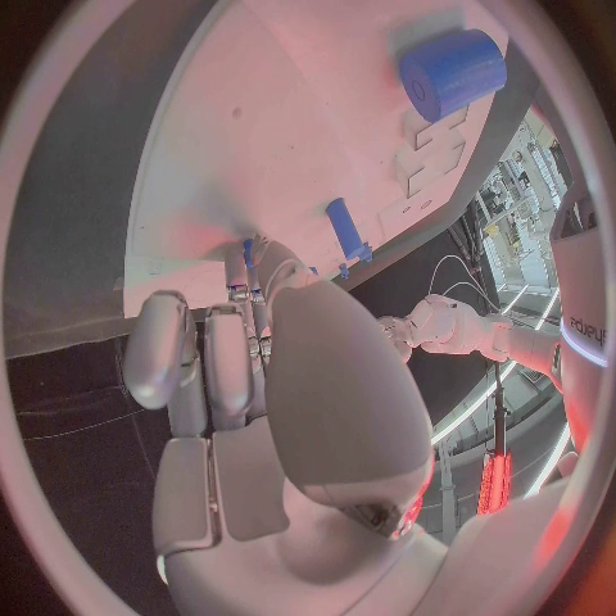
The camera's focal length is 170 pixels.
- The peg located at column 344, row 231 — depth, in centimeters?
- About 12.5 cm
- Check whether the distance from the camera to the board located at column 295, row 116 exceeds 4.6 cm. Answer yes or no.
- Yes
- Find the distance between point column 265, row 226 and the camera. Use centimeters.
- About 13.4 cm
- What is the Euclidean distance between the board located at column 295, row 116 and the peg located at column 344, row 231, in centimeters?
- About 7.5 cm
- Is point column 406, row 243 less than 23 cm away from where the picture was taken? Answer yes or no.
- No
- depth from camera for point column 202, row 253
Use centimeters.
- About 12.3 cm
